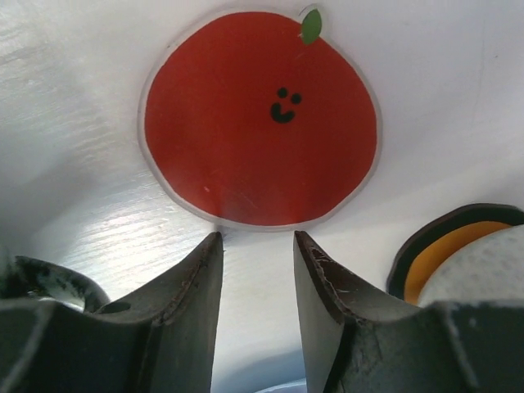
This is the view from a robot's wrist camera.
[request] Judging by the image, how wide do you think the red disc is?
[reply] approximately 8.4 centimeters
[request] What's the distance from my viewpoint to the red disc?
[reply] approximately 12.6 centimeters
